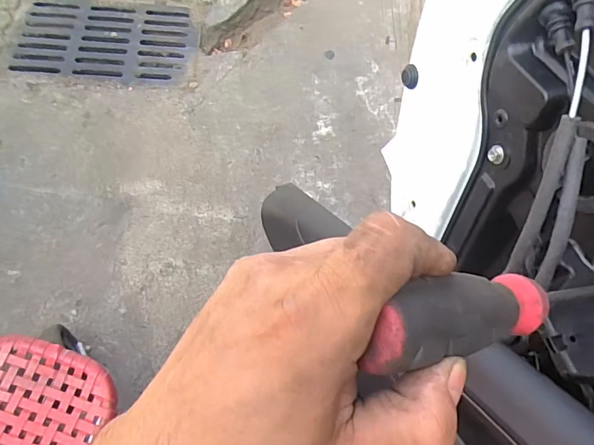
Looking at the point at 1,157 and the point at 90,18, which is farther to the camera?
the point at 90,18

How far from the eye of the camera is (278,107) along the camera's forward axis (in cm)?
136.7

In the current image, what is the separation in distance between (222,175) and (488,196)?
35.46 inches

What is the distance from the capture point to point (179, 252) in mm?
1088

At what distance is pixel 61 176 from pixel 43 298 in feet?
1.142

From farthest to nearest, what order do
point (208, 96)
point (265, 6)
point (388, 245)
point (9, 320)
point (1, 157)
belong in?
point (265, 6), point (208, 96), point (1, 157), point (9, 320), point (388, 245)

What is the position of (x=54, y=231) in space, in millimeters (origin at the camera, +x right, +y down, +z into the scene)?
(-611, 23, 1108)

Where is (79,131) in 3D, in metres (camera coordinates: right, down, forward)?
(-0.622, -0.261, 1.257)

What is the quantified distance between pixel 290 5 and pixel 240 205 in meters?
0.996

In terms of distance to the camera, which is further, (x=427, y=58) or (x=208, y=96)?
(x=208, y=96)

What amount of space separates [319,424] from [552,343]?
26.6cm

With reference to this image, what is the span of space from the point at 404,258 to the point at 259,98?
131.2 cm

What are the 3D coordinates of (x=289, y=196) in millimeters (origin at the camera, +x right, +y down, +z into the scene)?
(-12, -43, 720)

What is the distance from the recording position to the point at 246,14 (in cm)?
164.1

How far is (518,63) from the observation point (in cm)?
34.4

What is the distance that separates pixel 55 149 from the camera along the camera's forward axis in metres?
1.226

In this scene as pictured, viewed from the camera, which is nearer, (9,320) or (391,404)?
(391,404)

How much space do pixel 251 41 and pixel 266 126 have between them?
55.2 cm

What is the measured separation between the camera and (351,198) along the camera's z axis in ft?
4.021

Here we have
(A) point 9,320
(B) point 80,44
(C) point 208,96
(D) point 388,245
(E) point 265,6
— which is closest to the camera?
(D) point 388,245

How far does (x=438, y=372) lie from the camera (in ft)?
0.469

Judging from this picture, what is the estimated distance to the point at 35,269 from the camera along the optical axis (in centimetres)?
105.6

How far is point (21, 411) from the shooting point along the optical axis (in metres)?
0.632
